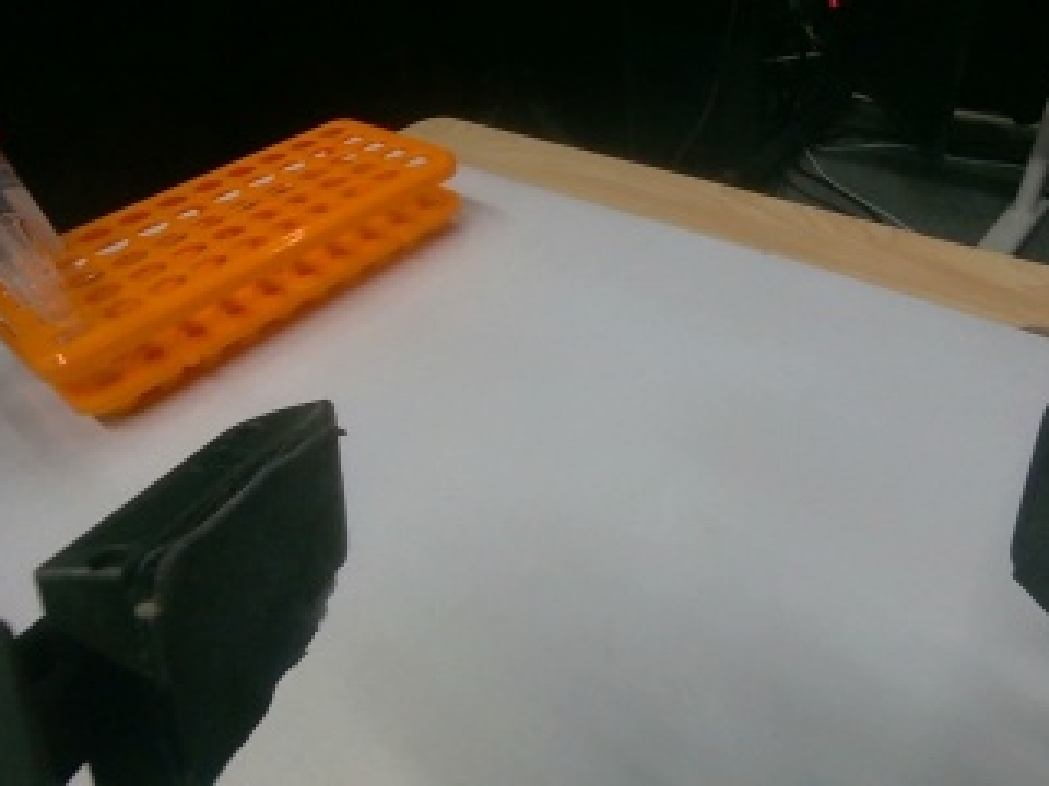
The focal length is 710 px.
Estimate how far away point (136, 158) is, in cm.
87.9
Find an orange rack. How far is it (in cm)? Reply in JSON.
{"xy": [204, 263], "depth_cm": 35.9}
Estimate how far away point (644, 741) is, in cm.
21.4
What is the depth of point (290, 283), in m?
0.383
